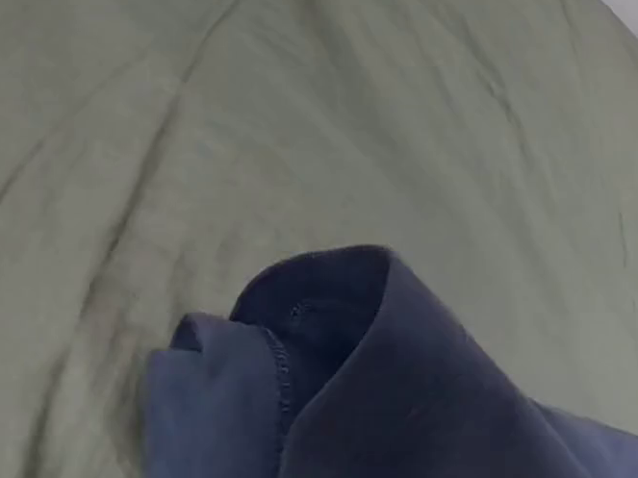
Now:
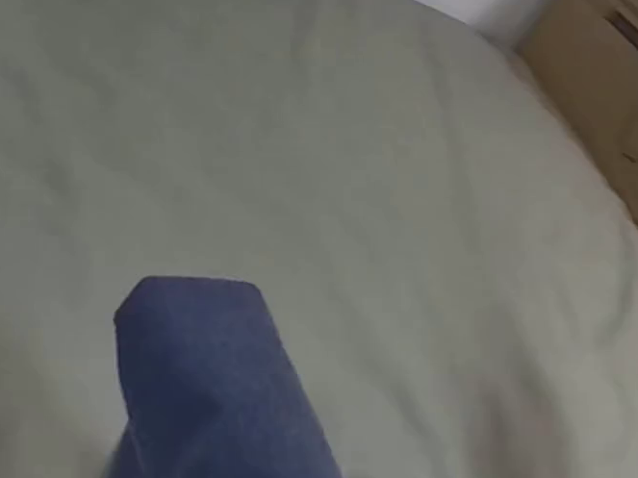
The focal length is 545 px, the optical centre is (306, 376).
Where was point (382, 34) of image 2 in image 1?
[603, 29]
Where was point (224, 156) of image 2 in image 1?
[572, 95]
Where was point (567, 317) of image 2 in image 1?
out of view
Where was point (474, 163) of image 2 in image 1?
out of view
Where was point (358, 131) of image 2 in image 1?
[630, 116]
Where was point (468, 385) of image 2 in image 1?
out of view
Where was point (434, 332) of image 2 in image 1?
out of view
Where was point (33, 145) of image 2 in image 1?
[431, 0]
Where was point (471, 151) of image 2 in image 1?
out of view
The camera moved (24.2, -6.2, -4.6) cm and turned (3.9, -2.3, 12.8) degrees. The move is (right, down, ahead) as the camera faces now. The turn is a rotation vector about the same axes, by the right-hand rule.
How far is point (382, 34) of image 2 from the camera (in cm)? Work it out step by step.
Same point in image 1: (603, 29)
Lens distortion: too large to triangulate
Depth ~ 71.4 cm
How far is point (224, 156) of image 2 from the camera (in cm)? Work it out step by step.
Same point in image 1: (572, 95)
Lens distortion: too large to triangulate
Depth ~ 42.1 cm
